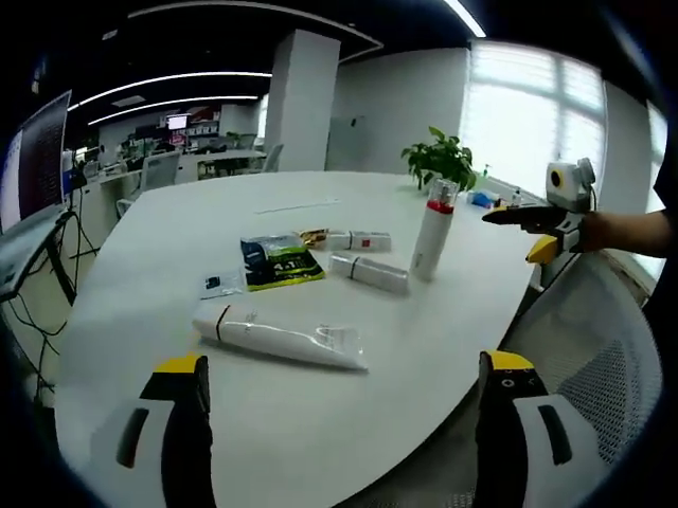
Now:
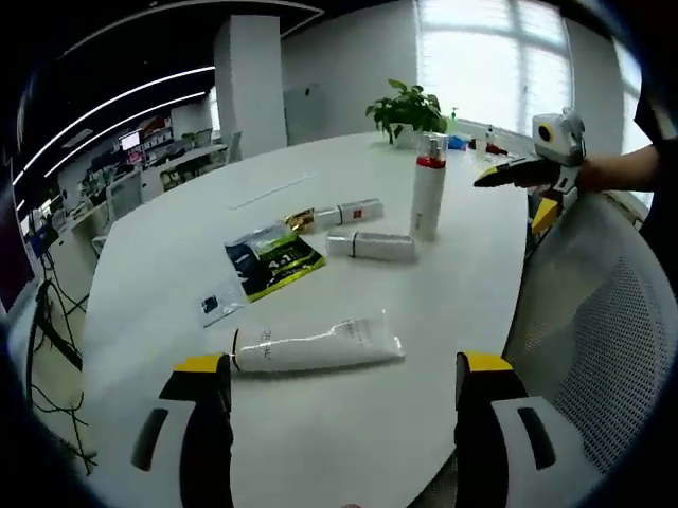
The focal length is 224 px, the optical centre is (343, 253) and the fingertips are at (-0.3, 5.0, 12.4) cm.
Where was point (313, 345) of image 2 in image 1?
[289, 337]
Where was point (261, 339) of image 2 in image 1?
[245, 318]
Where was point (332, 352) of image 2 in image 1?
[305, 348]
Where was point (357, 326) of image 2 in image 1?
[333, 333]
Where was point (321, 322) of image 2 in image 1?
[304, 322]
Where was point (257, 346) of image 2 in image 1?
[241, 323]
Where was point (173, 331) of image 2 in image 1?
[172, 295]
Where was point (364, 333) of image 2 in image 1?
[338, 341]
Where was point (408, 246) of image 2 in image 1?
[401, 279]
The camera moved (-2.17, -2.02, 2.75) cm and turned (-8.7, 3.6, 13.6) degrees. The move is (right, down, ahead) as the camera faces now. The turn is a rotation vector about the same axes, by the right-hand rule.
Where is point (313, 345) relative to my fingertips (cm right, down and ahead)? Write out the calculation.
In image 1: (289, 337)
Lens distortion: small
Without the rotation = (289, 337) rotated by (8.7, -3.6, -13.6) degrees = (294, 313)
Parallax in y = 313 - 345 = -32 px
Pixels from centre = 313 - 253 = 60 px
Depth = (focal length * move down - pixels from centre * move ahead) / parallax = (224 * (-2.02) - 60 * 2.75) / (-32) = (-452.48 - 165) / (-32) = -617.48 / (-32) = 19.3 cm
Right of the camera ≈ -2.8 cm
Down from the camera ≈ 8.5 cm
From the fingertips = (right, down, depth) - fingertips = (-2.8, 8.5, 19.3) - (-0.3, 5.0, 12.4) = (-2.5, 3.5, 6.9) cm
Would closing now pinch that exact spot? no
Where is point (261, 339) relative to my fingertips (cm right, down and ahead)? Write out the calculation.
In image 1: (245, 318)
Lens distortion: small
Without the rotation = (245, 318) rotated by (8.7, -3.6, -13.6) degrees = (246, 306)
Parallax in y = 306 - 339 = -33 px
Pixels from centre = 306 - 253 = 53 px
Depth = (focal length * move down - pixels from centre * move ahead) / parallax = (224 * (-2.02) - 53 * 2.75) / (-33) = (-452.48 - 145.75) / (-33) = -598.23 / (-33) = 18.1 cm
Right of the camera ≈ -7.4 cm
Down from the camera ≈ 7.7 cm
From the fingertips = (right, down, depth) - fingertips = (-7.4, 7.7, 18.1) - (-0.3, 5.0, 12.4) = (-7.1, 2.7, 5.7) cm
Would closing now pinch that exact spot? no
